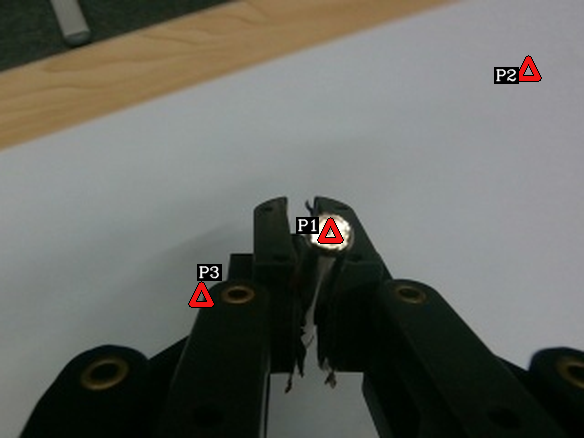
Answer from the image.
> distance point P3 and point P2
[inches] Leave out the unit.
7.6
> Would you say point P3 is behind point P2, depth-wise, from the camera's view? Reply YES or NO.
NO
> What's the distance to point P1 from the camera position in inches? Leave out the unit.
3.1
